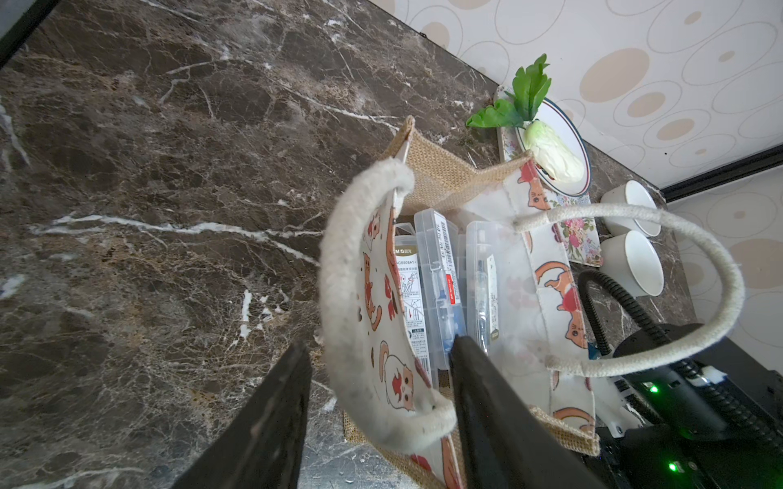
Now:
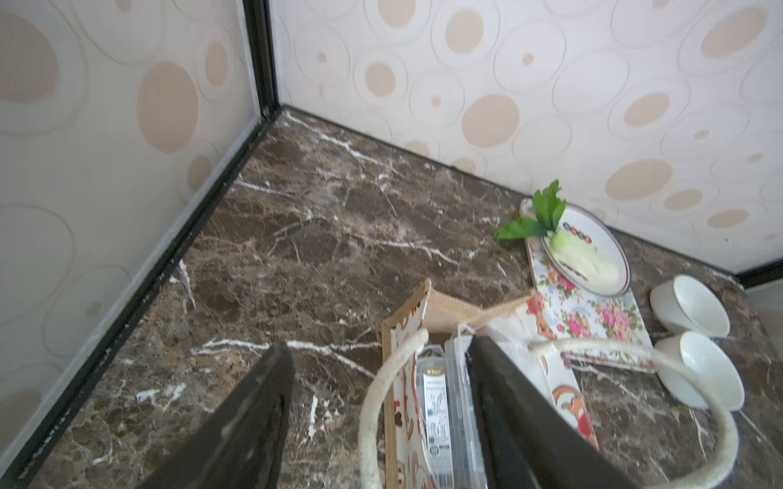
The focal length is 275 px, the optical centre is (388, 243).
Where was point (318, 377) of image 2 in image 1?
[250, 268]
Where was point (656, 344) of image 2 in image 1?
[601, 243]
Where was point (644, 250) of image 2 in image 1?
[599, 157]
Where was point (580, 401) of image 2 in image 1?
[567, 277]
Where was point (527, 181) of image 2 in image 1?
[504, 66]
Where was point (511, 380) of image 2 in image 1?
on the gripper
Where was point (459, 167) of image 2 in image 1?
[430, 36]
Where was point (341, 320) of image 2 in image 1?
[281, 201]
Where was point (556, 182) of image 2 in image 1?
[543, 58]
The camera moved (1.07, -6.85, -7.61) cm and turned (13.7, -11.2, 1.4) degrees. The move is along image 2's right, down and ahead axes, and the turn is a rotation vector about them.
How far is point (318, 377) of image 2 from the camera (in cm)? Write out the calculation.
Match in image 1: (250, 268)
Lens distortion: small, but non-square pixels can throw off triangulation
Depth ~ 34.0 cm
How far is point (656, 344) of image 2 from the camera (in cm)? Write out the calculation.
Match in image 1: (601, 243)
Lens distortion: small
Without the rotation = (601, 243) rotated by (-13.7, 11.2, -1.4) degrees = (714, 310)
Parallax in x = 714 - 656 = 58 px
Pixels from centre = 714 - 388 = 326 px
Depth = (focal length * move right - pixels from centre * move ahead) / parallax = (275 * 1.07 - 326 * (-7.61)) / 58 = (294.25 - (-2480.86)) / 58 = 2775.11 / 58 = 47.8 cm
